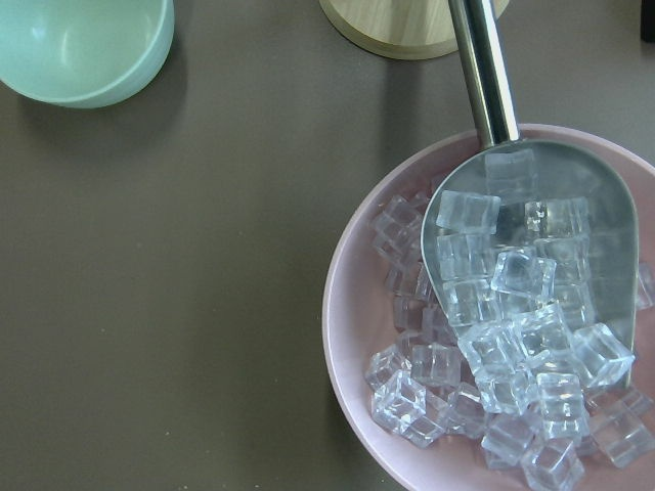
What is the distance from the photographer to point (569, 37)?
34.2cm

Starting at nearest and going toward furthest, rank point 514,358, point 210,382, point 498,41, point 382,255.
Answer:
point 498,41 → point 514,358 → point 382,255 → point 210,382

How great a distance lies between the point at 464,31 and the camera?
0.217 m

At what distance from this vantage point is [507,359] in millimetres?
242

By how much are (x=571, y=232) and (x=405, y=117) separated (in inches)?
6.00

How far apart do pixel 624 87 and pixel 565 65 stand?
44 mm

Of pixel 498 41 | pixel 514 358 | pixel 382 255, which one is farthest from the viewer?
pixel 382 255

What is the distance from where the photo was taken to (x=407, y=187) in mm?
268

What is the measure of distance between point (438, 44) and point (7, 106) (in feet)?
1.107

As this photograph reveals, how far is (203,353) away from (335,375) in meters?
0.144

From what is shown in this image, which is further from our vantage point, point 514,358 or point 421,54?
point 421,54

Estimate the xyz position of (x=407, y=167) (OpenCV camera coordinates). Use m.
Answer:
(0.041, -0.040, 0.244)

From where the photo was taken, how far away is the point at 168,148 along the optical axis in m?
0.360

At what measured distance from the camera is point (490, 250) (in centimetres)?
24.7

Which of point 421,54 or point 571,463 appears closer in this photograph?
point 571,463

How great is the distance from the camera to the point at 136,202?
358 millimetres

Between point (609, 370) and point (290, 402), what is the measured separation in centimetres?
20.2

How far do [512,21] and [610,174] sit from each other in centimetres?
18.7

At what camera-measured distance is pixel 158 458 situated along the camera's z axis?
1.121 ft

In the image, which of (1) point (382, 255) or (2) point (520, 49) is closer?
(1) point (382, 255)

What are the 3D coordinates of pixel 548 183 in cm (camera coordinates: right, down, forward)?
(11.1, -3.1, 24.0)

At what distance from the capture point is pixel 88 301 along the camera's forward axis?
0.355 metres

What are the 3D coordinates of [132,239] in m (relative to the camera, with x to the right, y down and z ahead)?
(-0.148, -0.003, 0.356)
